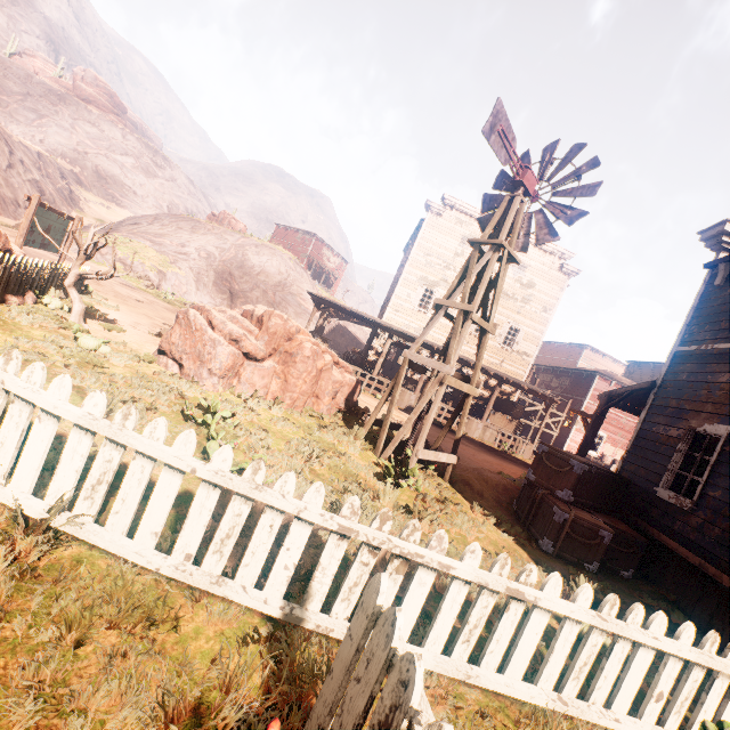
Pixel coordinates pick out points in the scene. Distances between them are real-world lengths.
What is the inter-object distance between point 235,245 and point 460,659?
1466 inches

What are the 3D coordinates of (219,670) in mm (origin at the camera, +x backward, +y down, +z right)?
(-2117, 1770, -844)

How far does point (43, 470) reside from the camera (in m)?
3.26

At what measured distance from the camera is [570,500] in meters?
7.21

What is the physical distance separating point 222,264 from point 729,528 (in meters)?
34.7

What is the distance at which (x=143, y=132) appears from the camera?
230 feet

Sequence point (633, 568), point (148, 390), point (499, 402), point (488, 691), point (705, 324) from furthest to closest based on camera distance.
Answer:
point (499, 402) > point (705, 324) > point (633, 568) > point (148, 390) > point (488, 691)

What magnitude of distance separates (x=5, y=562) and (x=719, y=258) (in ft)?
41.1

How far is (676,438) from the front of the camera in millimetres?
7719

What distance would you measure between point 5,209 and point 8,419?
126ft

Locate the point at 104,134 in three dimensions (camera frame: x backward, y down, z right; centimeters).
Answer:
(-5597, -3542, -3997)

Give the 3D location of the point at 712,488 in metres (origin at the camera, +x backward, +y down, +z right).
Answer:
(-6.47, 2.19, 6.16)

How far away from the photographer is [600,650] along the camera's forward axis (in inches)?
164

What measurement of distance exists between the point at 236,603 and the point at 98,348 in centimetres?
626

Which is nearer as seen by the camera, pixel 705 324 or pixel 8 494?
pixel 8 494

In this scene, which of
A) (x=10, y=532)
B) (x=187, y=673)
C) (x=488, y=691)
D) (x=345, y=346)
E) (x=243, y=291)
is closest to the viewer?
(x=187, y=673)

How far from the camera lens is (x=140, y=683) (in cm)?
190

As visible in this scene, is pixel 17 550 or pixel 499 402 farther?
pixel 499 402

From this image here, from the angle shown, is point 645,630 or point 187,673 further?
point 645,630

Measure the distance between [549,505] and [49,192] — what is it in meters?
48.6

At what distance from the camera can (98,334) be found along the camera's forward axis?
8.30 metres

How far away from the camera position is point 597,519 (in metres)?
6.91

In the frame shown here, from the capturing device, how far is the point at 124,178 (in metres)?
56.0
